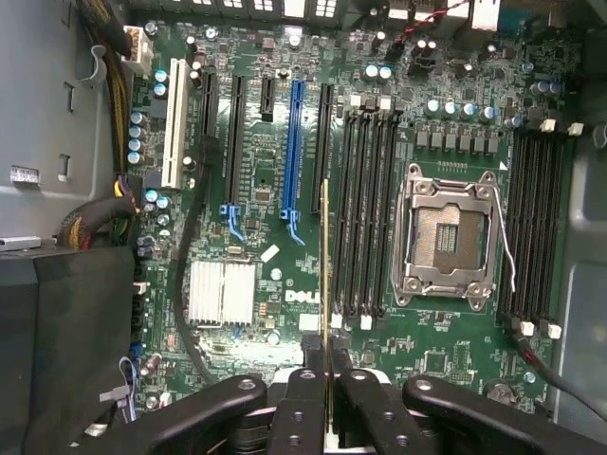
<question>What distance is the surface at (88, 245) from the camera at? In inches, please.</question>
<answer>7.8</answer>
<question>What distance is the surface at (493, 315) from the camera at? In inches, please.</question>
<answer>10.9</answer>
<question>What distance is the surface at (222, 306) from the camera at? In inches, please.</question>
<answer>10.2</answer>
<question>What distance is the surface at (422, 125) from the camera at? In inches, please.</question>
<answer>10.5</answer>
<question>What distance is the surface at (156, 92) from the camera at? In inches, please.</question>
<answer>9.9</answer>
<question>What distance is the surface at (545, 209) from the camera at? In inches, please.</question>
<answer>10.8</answer>
